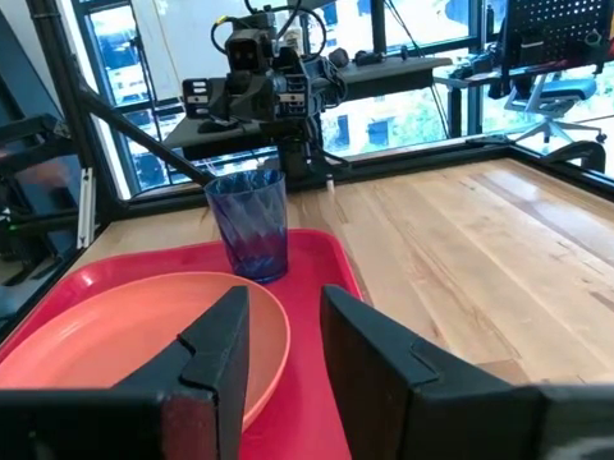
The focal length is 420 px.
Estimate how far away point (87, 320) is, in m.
0.42
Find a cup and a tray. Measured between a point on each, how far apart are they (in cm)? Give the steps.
Cup: at (246, 193), depth ≈ 42.3 cm
Tray: at (297, 432), depth ≈ 28.4 cm
Difference in the image plane ≈ 18.0 cm
Depth difference = 42.3 - 28.4 = 13.9 cm
Distance = sqrt(difference in the image plane^2 + depth difference^2) = sqrt(18.0^2 + 13.9^2) = 22.7 cm
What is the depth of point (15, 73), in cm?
271.3
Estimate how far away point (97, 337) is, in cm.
41.8
